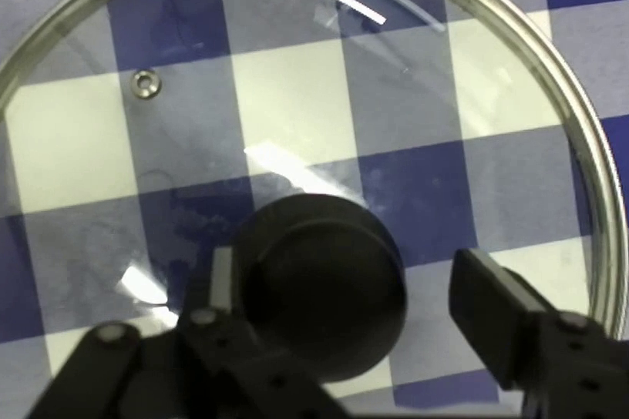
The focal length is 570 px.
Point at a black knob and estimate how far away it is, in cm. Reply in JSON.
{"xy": [324, 292], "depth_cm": 15.3}
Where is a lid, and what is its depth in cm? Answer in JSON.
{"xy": [277, 124], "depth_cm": 20.5}
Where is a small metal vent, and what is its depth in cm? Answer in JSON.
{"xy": [147, 82], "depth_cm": 20.0}
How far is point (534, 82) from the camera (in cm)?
21.0
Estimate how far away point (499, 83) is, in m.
0.210
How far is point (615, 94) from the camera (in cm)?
21.6
